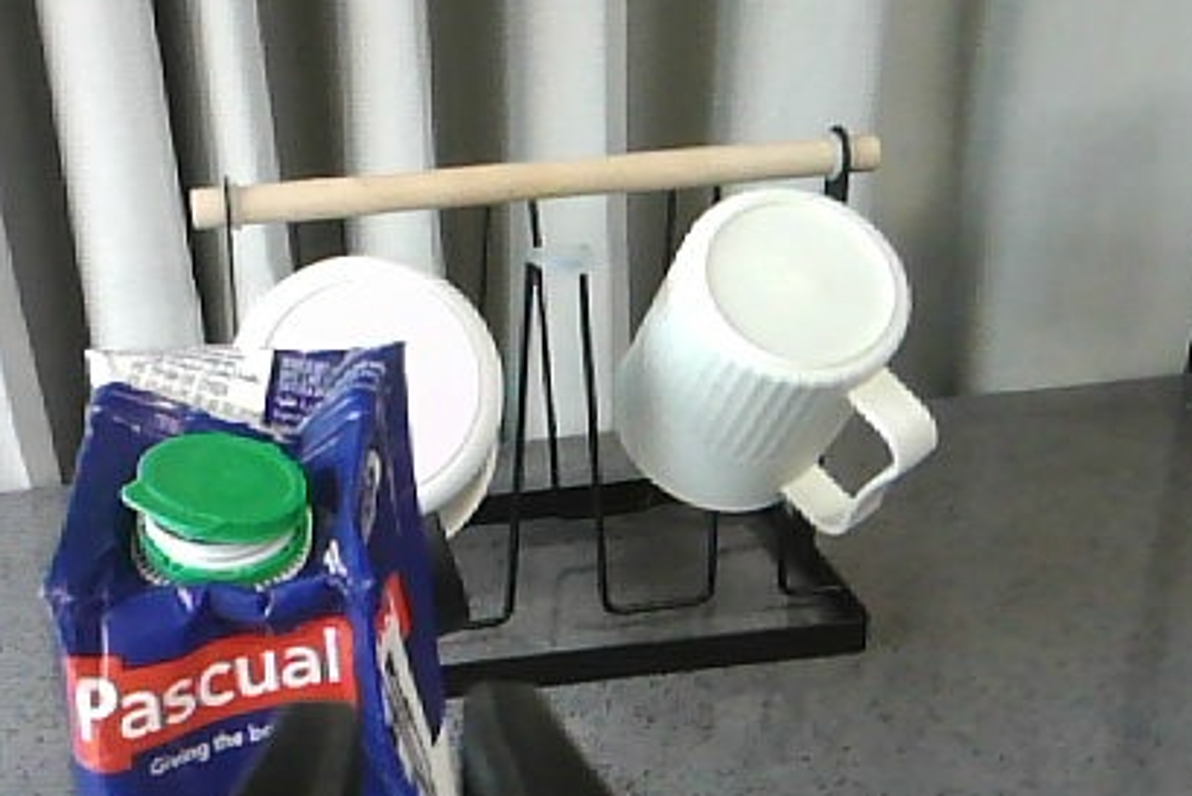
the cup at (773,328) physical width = 3.8 inches.
